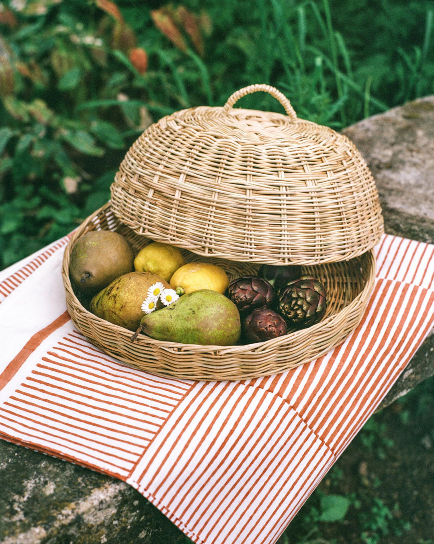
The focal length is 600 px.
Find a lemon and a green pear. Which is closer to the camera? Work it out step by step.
Lemon: at (199, 278), depth ≈ 69.5 cm
Green pear: at (195, 320), depth ≈ 62.9 cm
Depths: 62.9 < 69.5
Answer: green pear
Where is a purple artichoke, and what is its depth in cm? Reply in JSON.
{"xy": [302, 302], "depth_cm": 69.5}
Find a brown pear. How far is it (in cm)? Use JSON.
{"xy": [125, 299], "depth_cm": 65.7}
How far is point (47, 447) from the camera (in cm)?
58.2
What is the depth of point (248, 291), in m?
0.698
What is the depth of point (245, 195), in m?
0.660
